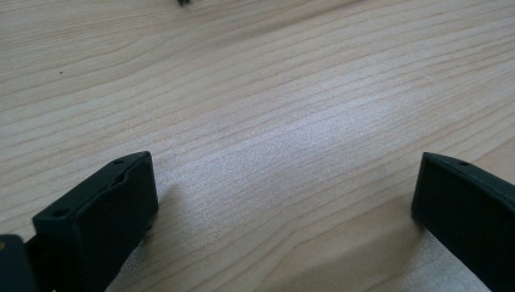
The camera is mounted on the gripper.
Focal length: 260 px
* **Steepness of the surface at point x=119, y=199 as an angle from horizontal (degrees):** 82
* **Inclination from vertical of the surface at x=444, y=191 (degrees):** 4
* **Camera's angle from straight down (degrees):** 26
